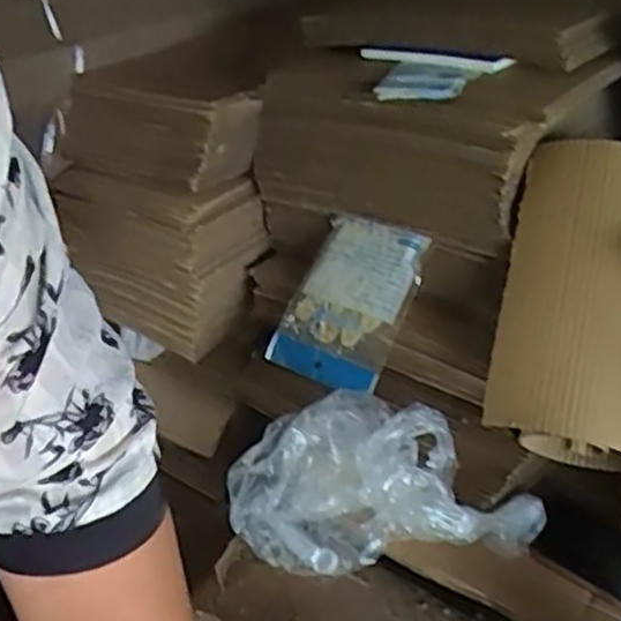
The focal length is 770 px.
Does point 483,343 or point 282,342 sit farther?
point 282,342

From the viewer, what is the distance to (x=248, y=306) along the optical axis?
894mm

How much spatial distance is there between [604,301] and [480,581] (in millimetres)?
264

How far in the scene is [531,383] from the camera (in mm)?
609

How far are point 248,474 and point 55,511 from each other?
1.074 ft

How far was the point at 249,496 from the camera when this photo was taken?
694 millimetres

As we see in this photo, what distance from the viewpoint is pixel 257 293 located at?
88.0 centimetres

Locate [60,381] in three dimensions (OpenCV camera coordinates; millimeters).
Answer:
(-111, 32, 348)

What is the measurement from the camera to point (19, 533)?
0.381 meters

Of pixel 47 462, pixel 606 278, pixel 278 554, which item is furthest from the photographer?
pixel 278 554

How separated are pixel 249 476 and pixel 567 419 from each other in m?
0.281

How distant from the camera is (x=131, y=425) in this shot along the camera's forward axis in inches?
15.78

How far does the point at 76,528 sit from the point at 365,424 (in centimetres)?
34.1

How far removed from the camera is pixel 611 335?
61.8cm

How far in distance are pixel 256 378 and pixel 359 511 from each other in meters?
0.242

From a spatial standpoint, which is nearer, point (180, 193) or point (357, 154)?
point (357, 154)

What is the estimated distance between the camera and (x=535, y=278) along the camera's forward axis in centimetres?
69.1

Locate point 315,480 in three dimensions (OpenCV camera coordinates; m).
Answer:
(0.005, 0.156, 0.703)

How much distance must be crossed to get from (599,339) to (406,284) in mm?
199

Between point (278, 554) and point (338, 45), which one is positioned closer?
point (278, 554)

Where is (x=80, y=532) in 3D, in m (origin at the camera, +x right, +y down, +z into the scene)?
(-0.112, 0.108, 0.381)

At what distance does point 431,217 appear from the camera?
0.752 meters

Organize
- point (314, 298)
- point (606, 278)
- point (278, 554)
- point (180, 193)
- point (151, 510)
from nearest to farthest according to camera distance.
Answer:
point (151, 510), point (606, 278), point (278, 554), point (314, 298), point (180, 193)
